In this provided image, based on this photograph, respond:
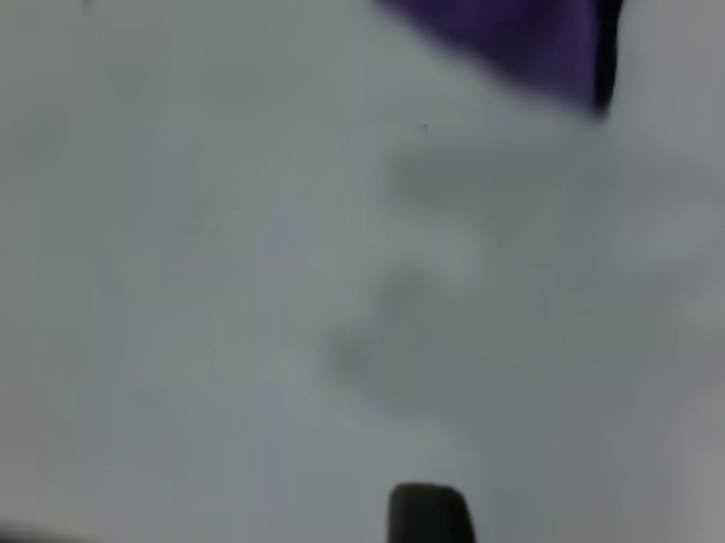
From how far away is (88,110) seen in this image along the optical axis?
1.721ft

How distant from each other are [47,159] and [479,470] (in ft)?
0.747

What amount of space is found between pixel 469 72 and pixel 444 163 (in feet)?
0.130

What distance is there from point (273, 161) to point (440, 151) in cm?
7.1

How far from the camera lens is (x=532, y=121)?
1.718 ft

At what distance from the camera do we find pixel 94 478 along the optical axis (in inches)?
21.05

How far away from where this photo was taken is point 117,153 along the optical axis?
52.6 centimetres

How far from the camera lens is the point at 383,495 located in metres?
0.534

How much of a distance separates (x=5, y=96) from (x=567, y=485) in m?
0.291

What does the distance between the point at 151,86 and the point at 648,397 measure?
24.8 cm

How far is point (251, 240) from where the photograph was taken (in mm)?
527

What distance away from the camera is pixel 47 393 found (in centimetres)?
53.2

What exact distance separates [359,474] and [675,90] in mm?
209

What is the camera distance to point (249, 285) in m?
0.529

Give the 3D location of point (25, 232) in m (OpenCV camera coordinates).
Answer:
(-0.146, -0.017, 0.528)

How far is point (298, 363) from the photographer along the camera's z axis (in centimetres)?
53.1

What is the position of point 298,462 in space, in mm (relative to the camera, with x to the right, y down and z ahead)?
(-28, 82, 534)

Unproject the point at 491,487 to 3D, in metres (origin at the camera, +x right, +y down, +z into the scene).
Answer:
(0.054, 0.091, 0.534)
